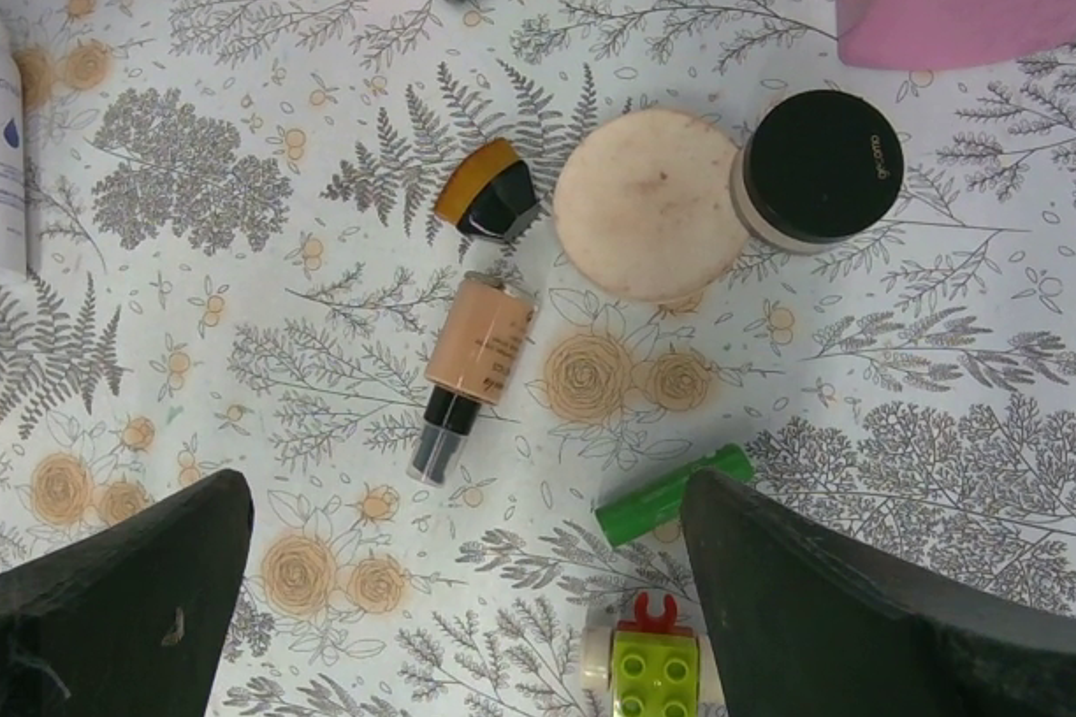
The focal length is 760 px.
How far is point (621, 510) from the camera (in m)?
0.33
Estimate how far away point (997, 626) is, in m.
0.07
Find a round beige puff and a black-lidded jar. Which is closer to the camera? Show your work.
Round beige puff: at (651, 231), depth: about 33.8 cm
Black-lidded jar: at (816, 173), depth: about 30.4 cm
Compare the depths: 30.4 < 33.8
Closer to the camera: black-lidded jar
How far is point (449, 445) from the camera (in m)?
0.34
